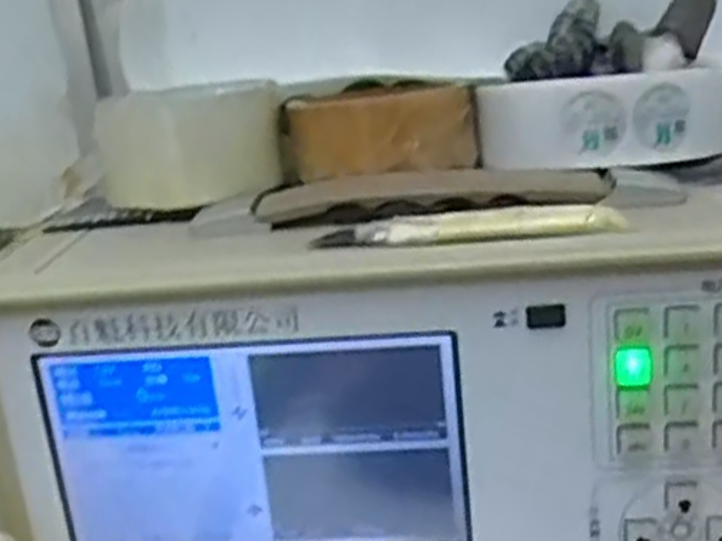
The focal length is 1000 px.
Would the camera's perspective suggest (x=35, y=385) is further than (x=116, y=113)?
No

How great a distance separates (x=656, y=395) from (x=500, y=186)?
10.2 centimetres

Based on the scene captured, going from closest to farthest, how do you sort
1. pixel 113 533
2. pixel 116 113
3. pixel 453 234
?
pixel 453 234 < pixel 113 533 < pixel 116 113

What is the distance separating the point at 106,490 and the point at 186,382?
0.058 meters

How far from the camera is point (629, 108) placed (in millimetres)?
400

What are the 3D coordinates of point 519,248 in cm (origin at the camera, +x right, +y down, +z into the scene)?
(5.5, -0.8, 34.2)

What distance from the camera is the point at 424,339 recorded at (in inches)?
14.07

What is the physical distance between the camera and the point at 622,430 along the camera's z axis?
0.358 meters

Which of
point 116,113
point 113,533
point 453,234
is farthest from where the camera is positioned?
point 116,113

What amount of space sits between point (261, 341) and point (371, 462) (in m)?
0.064

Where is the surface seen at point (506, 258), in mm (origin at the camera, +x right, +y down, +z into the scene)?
(50, -4, 339)

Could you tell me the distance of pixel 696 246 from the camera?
0.332 m

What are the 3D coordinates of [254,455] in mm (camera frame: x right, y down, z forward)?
(-41, 71, 380)

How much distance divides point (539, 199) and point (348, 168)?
0.090 m

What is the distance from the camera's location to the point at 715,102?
1.376ft

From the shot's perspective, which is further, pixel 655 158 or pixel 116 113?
pixel 116 113

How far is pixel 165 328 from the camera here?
0.364m

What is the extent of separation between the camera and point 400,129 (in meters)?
0.416

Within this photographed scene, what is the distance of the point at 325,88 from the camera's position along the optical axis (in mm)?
488

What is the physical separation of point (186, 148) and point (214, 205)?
0.027 m

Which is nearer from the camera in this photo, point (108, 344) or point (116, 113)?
point (108, 344)

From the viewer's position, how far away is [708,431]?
0.355m

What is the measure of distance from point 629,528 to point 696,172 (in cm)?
14.6
